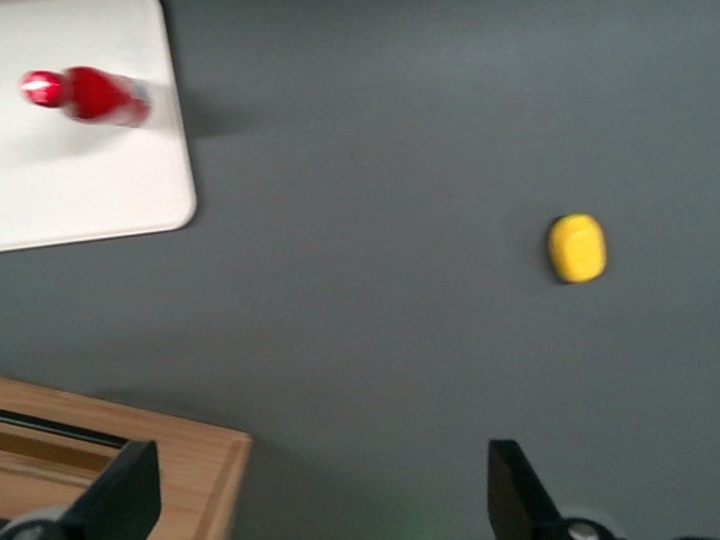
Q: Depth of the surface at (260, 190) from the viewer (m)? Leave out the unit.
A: 0.633
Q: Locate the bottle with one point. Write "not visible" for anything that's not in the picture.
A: (90, 93)
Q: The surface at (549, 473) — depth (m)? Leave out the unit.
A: 0.737
